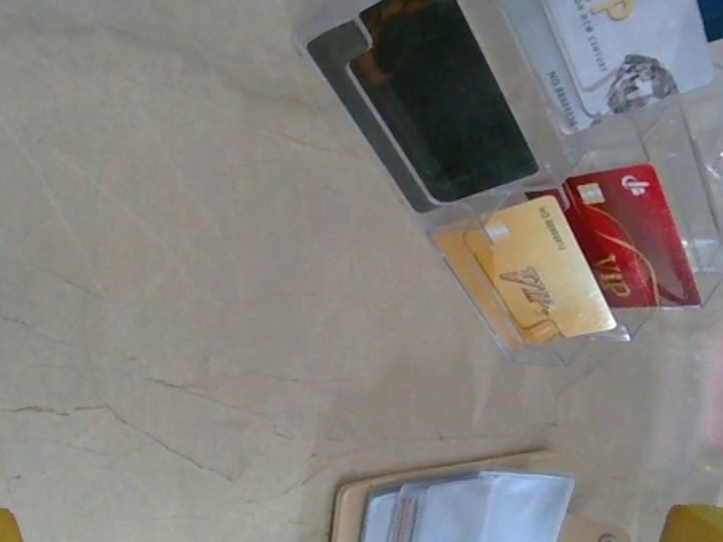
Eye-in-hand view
What is the true 3D distance from pixel (366, 470) to pixel (313, 465)?
=> 0.031 m.
what is distance of pixel (603, 357) to the camera
=> 0.392 m.
what is distance of pixel (366, 470) to the camera
=> 0.280 m.
